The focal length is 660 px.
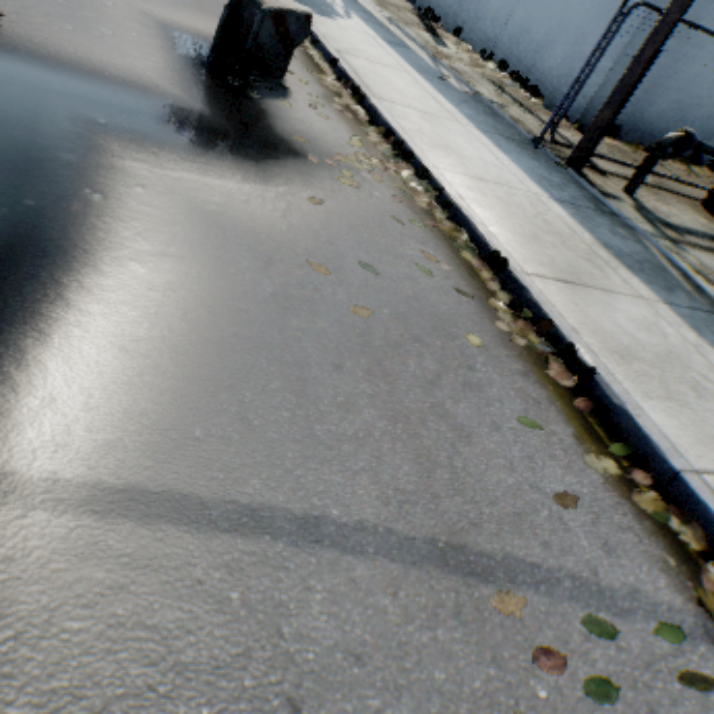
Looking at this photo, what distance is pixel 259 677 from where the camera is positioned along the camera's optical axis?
245 centimetres

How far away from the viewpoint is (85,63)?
561cm

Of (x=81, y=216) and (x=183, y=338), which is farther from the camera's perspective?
(x=81, y=216)

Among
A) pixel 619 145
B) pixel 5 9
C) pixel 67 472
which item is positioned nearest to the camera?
pixel 67 472

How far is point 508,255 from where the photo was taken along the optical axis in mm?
5745

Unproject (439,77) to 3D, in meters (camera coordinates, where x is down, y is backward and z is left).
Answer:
(-4.63, -10.53, -1.36)

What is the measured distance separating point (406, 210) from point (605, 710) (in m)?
4.14

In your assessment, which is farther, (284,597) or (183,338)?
(183,338)

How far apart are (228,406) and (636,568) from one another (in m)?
2.21

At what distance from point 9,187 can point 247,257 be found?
157cm

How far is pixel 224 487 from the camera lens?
2925 millimetres

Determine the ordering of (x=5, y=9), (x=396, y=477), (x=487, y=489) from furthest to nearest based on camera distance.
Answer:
(x=5, y=9) → (x=487, y=489) → (x=396, y=477)

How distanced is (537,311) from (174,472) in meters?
3.35

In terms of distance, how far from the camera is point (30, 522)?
2406 millimetres

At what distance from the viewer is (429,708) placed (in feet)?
8.78

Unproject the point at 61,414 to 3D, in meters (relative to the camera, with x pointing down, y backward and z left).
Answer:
(0.24, -2.78, 1.27)

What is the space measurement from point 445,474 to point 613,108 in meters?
7.00

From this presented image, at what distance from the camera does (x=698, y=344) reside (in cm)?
598

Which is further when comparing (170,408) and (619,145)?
(619,145)

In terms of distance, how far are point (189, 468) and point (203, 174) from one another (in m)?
2.82

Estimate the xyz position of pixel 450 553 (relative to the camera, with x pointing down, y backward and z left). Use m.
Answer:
(0.84, -3.26, -0.39)

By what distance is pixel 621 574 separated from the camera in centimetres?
370

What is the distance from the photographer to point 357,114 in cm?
780
